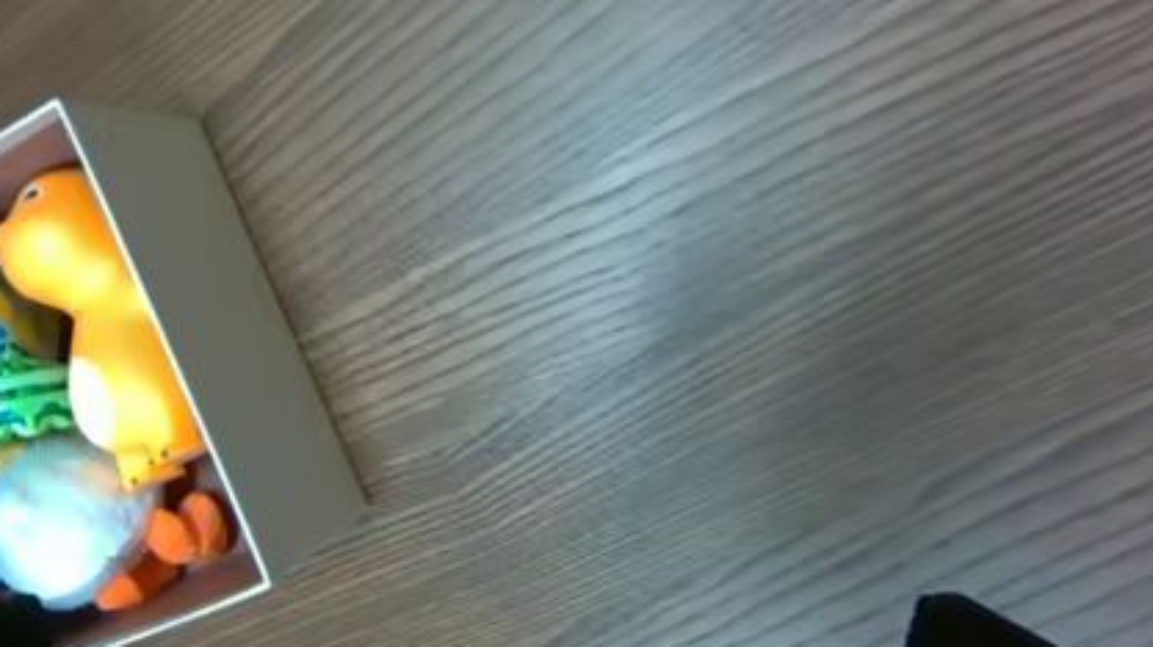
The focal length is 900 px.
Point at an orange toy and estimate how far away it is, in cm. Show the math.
Position in the image: (62, 255)
Opposite edges: (27, 185), (166, 480)
Span in pixels = sqrt((166 - 27)**2 + (480 - 185)**2) = 326 px
Real span ~ 13.4 cm
Depth = focal length * real span / span in pixels = 900 * 13.4 / 326 = 37.0 cm
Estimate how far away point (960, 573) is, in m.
0.335
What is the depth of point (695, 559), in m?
0.363
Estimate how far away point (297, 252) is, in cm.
40.0
